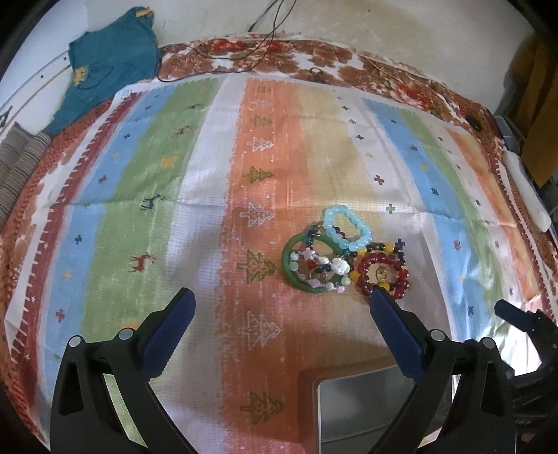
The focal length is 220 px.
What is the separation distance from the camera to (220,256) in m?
0.227

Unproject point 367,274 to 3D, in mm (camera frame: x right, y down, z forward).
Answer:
(101, 53, 240)

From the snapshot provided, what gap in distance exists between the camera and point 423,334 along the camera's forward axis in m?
0.064

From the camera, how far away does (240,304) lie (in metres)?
0.205

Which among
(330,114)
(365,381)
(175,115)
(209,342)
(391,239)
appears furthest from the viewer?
(330,114)

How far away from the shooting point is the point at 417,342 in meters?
0.061

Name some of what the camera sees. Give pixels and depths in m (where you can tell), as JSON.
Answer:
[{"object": "grey metal tin", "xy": [363, 405], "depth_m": 0.124}, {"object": "teal garment", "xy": [108, 66]}, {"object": "green bangle", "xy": [289, 272]}, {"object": "red bead bracelet", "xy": [384, 276]}, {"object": "pale blue bead bracelet", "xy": [345, 227]}, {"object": "black cable", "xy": [245, 56]}]

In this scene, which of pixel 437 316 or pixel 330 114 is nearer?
pixel 437 316

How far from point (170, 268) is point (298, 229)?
0.517 feet

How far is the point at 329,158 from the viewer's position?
32.7cm

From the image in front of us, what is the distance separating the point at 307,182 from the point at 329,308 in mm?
171

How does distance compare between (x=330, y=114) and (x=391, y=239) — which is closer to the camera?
(x=391, y=239)

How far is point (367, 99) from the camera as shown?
489mm

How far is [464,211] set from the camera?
0.325 m

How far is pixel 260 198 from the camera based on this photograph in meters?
0.274

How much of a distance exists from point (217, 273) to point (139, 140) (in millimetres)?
302

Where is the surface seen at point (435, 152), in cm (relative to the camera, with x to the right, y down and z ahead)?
(38.9, -19.9, 41.8)

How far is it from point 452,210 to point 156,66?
89.9 cm
